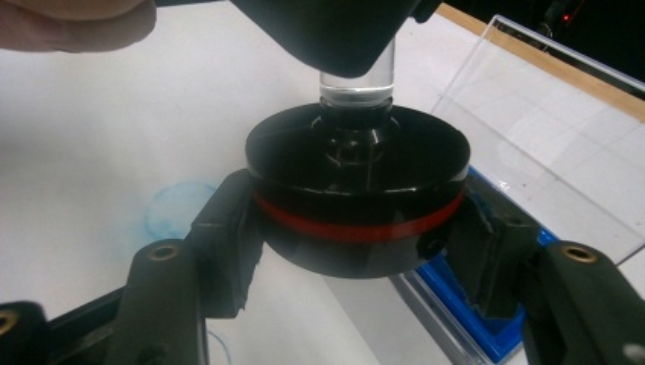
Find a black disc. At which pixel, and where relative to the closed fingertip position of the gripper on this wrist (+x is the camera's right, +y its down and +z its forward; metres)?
(358, 189), offset (-0.001, -0.005, -0.042)

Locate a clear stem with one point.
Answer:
(358, 84)

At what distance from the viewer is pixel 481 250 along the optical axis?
7.5 centimetres

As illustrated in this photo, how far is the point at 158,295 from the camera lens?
5.6 centimetres

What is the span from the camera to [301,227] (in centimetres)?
7.4

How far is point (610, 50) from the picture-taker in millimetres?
1331

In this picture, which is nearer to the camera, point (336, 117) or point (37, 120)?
point (336, 117)

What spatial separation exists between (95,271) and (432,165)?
0.560ft

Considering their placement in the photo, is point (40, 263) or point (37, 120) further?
point (37, 120)

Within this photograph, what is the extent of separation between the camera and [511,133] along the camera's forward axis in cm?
27.4

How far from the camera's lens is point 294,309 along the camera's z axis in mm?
159

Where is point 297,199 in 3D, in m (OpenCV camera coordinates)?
(-0.005, 0.004, 0.073)

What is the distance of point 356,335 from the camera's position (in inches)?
6.05

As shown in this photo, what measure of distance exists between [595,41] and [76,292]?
1.867 metres

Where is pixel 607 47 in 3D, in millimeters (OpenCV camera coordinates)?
(1166, -548, 1341)

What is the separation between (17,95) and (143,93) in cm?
8.9

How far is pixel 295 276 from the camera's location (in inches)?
6.73

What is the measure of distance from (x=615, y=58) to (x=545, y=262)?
5.820ft
